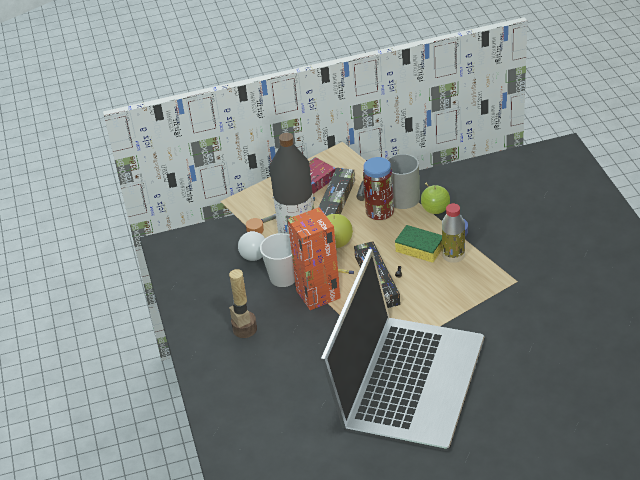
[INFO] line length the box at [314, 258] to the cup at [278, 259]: 0.11 meters.
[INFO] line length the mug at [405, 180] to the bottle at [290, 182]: 0.32 meters.
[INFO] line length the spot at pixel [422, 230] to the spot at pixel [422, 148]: 0.68 meters.
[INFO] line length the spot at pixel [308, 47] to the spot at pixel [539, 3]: 0.94 meters.
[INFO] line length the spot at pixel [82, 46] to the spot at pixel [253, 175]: 1.94 meters.
